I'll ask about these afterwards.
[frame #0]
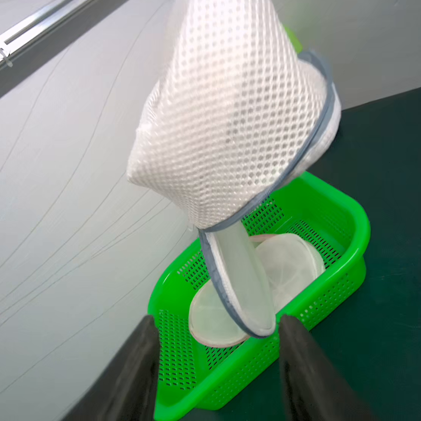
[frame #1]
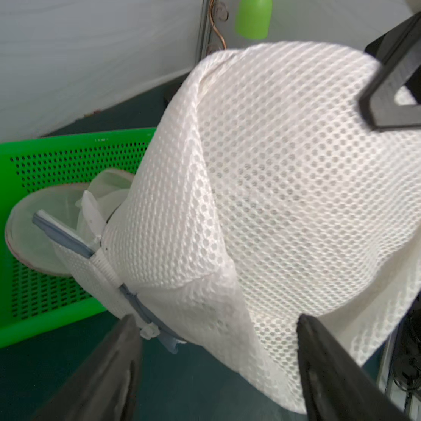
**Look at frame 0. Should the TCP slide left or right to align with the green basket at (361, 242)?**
right

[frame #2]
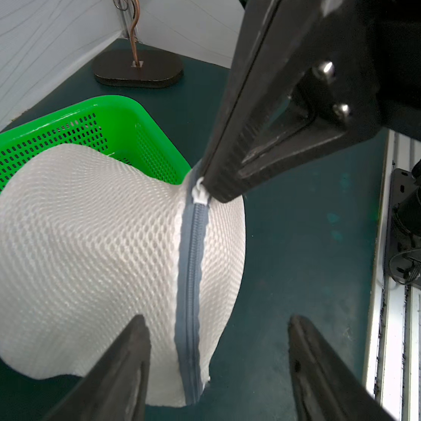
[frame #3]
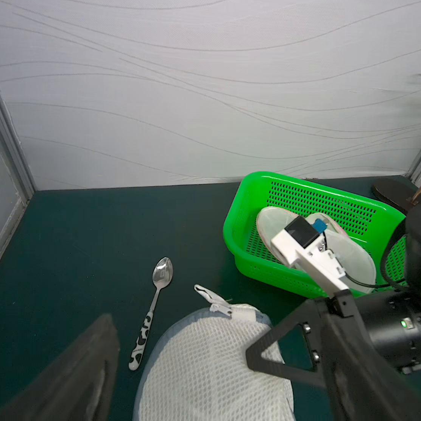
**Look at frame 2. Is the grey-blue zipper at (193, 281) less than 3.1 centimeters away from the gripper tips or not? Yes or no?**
yes

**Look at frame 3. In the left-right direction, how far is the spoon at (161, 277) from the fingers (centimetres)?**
left 10.8

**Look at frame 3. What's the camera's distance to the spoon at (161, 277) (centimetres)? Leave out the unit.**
47.4

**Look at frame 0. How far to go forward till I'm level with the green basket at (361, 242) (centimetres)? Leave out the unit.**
16.3

